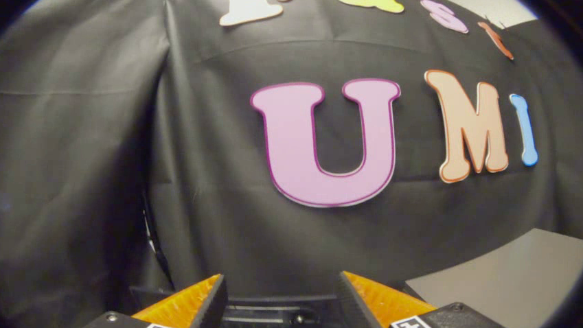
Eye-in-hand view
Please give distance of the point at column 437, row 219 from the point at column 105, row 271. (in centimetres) Around 74.2 centimetres.
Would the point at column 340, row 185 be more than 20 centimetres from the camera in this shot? Yes.
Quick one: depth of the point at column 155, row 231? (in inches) Around 17.0 inches.
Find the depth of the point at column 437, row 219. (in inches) Around 17.7 inches.
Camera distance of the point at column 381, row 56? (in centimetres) Around 45.5 centimetres.
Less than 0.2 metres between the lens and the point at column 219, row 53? No.
